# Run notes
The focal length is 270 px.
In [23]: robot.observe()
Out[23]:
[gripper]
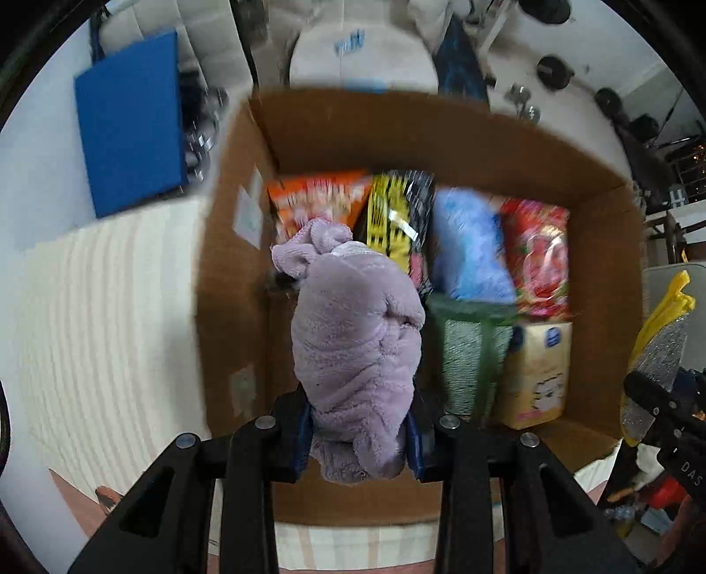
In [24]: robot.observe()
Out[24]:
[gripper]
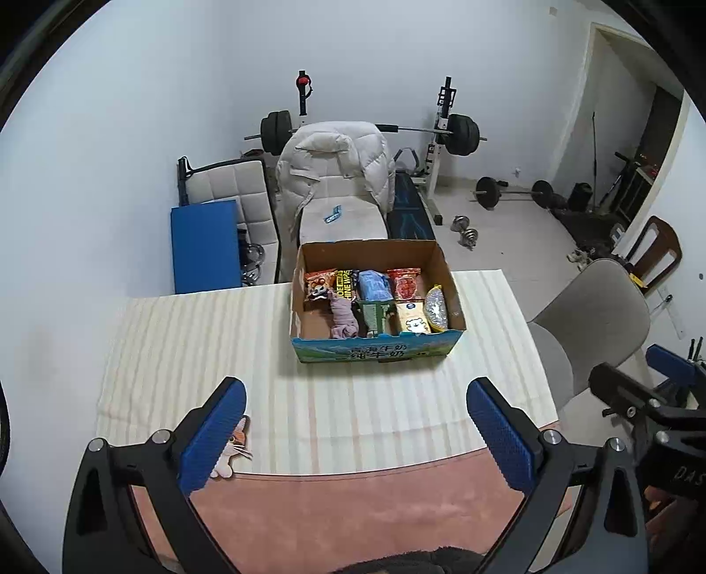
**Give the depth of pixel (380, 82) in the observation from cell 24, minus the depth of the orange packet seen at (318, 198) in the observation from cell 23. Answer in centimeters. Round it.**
130 cm

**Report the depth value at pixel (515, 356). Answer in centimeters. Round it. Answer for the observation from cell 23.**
About 19 cm

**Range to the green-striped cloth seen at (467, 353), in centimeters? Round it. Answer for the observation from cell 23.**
About 18 cm

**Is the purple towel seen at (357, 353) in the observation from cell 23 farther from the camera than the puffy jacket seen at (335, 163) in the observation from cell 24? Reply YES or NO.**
NO

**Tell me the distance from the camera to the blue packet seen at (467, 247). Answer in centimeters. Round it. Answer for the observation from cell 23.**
About 19 cm

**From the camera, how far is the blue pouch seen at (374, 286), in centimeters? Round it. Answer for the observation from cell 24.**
About 62 cm

